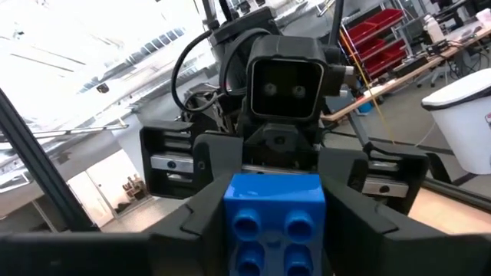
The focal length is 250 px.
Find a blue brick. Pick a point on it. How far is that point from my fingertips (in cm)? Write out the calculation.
Where the fingertips would meet: pixel (270, 181), depth ≈ 10.9 cm
Blue brick: pixel (275, 202), depth ≈ 7.6 cm
Ahead = object depth - fingertip depth = 7.6 - 10.9 = -3.3 cm
Right of the fingertips ≈ -0.2 cm
Down from the fingertips ≈ 0.1 cm
Distance = sqrt(ahead^2 + right^2 + down^2) = sqrt((-3.3)^2 + (-0.2)^2 + 0.1^2) = 3.3 cm
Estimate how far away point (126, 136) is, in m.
4.784
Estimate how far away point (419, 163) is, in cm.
15.5
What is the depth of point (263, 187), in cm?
8.3
